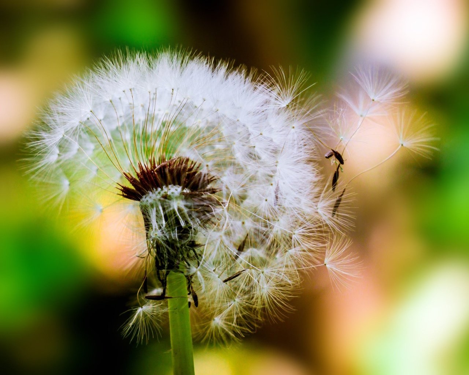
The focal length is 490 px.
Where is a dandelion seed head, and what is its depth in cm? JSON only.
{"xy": [204, 177], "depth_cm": 5.9}
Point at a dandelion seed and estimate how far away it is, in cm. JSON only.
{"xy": [341, 262], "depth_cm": 6.7}
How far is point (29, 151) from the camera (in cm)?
6.8
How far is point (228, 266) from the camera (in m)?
0.062
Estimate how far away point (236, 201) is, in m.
0.062
